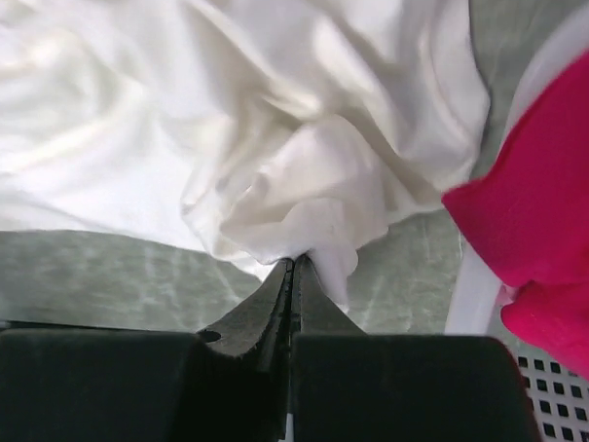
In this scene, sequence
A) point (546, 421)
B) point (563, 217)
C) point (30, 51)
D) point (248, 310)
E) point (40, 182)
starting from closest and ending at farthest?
point (248, 310) → point (563, 217) → point (30, 51) → point (546, 421) → point (40, 182)

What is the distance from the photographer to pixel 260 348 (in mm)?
64

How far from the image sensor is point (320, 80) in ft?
0.668

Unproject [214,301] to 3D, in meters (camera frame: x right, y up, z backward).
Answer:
(-0.078, -0.079, -0.378)

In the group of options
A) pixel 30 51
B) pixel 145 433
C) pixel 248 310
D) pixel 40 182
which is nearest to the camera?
pixel 145 433

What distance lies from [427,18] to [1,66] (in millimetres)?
260

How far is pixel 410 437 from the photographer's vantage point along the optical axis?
2.8cm

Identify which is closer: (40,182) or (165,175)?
(165,175)

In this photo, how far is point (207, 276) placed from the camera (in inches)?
14.16

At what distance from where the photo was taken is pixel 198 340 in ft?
0.125

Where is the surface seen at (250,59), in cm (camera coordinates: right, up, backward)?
(-2.2, 8.1, -19.2)

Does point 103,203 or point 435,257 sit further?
point 103,203

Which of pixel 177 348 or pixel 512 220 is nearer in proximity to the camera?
pixel 177 348

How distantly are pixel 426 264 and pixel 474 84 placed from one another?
13.3cm

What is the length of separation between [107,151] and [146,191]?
0.040 meters

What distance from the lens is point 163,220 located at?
1.039ft

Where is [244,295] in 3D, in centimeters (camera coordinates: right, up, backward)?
(-4.6, -6.9, -36.0)

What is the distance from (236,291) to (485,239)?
266mm

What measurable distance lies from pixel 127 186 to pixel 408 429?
31.4 cm

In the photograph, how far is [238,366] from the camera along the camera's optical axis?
45 millimetres

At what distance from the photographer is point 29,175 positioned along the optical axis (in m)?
0.321

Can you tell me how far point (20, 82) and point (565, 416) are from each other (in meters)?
0.452

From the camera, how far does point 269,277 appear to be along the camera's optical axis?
11.8 cm
